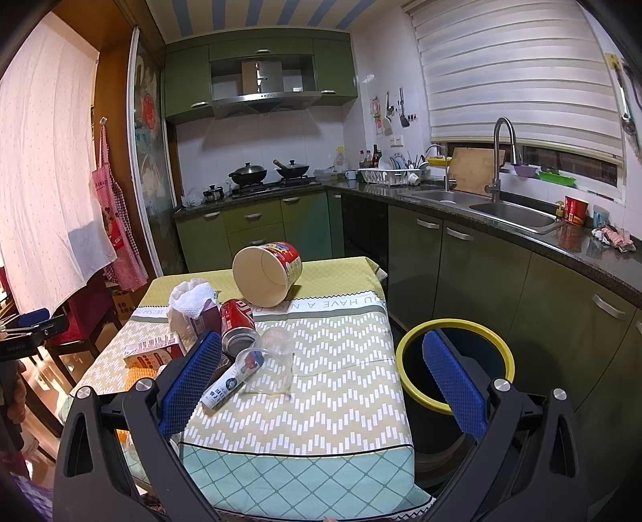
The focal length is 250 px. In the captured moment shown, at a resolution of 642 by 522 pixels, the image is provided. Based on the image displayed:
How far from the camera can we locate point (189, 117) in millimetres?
1743

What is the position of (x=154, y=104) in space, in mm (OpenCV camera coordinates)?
(-1247, -1218, 1272)

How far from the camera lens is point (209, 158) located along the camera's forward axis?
6.764ft

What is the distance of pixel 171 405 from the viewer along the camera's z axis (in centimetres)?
6.3

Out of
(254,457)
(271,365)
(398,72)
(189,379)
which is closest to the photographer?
(189,379)

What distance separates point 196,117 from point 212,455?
246.3cm

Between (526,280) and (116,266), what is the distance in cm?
191.2

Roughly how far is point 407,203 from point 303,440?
1.066 metres

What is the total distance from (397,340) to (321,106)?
2318 millimetres

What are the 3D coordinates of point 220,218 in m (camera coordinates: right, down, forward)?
(-0.767, -0.363, 1.816)

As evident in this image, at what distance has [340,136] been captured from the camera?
2410 millimetres

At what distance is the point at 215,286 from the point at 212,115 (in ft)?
6.746

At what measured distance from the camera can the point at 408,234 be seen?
1131 millimetres

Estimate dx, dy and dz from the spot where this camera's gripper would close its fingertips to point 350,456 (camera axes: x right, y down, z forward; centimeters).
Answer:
(3.4, 17.5, 8.2)

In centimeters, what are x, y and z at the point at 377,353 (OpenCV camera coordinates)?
(9.2, 13.8, 36.0)

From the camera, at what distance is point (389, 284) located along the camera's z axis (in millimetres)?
1431

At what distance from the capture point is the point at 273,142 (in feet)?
7.240

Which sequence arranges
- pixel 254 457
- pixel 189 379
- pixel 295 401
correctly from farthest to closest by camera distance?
1. pixel 295 401
2. pixel 254 457
3. pixel 189 379

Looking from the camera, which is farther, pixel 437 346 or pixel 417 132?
pixel 417 132

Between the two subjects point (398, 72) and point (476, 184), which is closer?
point (476, 184)

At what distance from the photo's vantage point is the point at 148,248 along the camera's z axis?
118.2 cm

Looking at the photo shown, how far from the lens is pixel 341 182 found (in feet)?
6.627

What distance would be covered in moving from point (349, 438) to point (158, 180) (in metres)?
1.869

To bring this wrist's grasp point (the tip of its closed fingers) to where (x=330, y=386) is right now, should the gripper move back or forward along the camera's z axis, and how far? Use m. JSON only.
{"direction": "forward", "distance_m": 0.185}

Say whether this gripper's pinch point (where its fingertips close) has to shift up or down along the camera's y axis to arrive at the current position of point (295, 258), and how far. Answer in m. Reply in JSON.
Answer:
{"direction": "up", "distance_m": 0.050}

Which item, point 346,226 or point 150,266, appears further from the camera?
point 346,226

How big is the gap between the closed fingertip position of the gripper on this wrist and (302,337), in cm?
30.3
